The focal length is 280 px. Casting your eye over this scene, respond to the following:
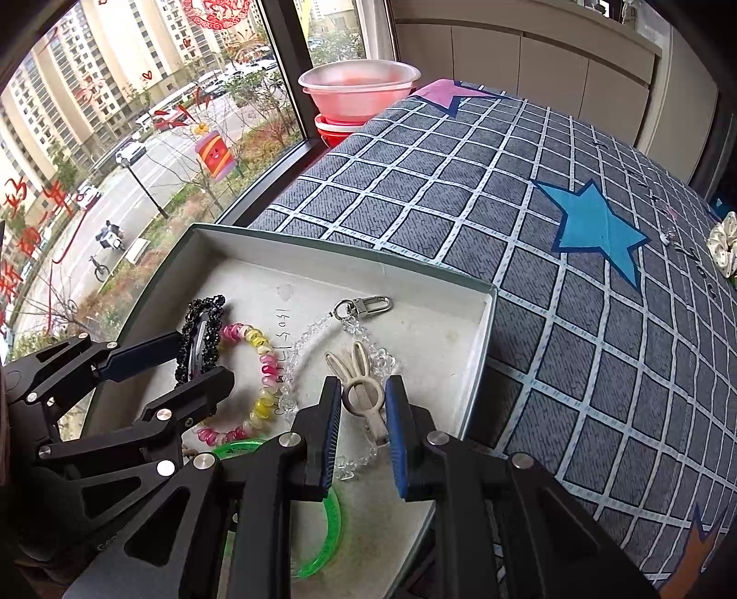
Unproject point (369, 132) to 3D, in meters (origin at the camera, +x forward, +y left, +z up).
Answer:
(0.256, -0.009, 0.192)

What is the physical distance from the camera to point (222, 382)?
0.129 m

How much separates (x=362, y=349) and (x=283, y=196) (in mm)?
158

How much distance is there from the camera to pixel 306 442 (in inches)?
3.00

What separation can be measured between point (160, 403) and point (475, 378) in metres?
0.135

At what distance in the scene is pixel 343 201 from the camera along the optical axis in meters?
0.210

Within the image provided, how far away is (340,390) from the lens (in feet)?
0.371

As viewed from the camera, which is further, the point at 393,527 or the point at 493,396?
the point at 493,396

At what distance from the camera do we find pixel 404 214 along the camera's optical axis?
0.632ft

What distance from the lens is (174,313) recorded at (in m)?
0.179

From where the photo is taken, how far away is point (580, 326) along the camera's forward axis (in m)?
0.133

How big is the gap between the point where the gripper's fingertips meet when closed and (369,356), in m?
0.020

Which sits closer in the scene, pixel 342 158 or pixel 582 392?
pixel 582 392

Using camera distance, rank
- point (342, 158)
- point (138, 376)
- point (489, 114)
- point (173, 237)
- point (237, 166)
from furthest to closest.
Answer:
point (237, 166) → point (173, 237) → point (489, 114) → point (342, 158) → point (138, 376)

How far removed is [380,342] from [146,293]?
163mm

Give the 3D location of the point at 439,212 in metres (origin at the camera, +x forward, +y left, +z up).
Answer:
(0.187, -0.055, 0.072)

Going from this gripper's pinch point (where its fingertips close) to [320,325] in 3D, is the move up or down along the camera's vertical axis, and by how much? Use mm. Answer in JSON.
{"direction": "up", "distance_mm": 31}

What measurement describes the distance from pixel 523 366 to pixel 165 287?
0.235 metres

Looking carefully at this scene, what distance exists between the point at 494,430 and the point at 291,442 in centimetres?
9.8

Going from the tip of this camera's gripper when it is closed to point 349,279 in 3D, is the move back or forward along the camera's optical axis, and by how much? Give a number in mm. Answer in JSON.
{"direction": "forward", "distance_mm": 28}

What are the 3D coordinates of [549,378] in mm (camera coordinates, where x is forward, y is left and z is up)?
(124, -100, -34)

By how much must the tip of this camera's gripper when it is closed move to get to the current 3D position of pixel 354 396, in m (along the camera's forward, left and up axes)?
(0.004, 0.004, -0.003)

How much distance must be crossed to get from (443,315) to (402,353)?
0.030 m

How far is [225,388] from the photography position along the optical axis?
132mm

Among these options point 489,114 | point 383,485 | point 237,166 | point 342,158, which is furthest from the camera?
point 237,166

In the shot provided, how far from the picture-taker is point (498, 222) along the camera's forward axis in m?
0.179

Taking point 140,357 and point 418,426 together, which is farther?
point 140,357
